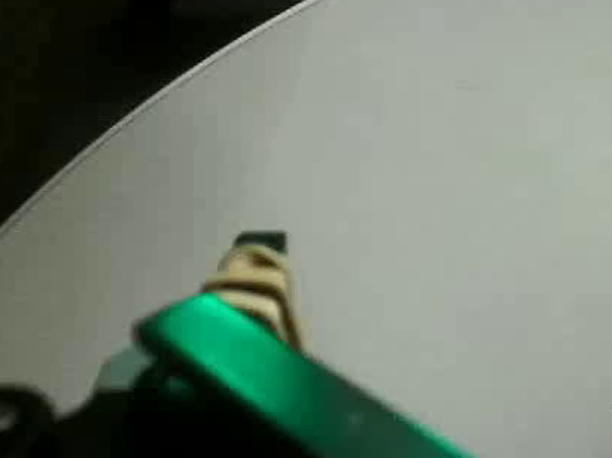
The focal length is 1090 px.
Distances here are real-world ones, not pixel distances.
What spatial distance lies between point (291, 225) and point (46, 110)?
45.00 inches

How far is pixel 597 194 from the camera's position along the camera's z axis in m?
0.403

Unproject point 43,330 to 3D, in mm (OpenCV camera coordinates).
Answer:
(-97, 37, 422)

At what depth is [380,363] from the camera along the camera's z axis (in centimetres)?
41.5

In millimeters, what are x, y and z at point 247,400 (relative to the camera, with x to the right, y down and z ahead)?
(-5, 16, 105)

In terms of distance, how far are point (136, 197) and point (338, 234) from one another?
77mm

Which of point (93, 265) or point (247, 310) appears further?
point (93, 265)

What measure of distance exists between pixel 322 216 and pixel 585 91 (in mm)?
109

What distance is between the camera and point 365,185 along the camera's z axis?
1.345 ft

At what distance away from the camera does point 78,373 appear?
1.386ft

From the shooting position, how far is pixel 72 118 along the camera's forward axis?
148.9 centimetres

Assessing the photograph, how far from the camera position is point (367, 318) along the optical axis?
414 millimetres

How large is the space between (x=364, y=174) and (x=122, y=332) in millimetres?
108

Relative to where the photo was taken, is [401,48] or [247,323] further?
[401,48]

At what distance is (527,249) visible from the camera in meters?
0.407

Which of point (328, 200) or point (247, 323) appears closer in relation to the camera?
point (247, 323)

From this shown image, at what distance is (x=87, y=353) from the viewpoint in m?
0.422

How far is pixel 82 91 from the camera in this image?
148.5cm

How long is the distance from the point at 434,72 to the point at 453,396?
0.400ft

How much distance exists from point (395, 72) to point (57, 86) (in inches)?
45.33

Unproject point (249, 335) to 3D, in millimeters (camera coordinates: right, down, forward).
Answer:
(-6, 11, 118)
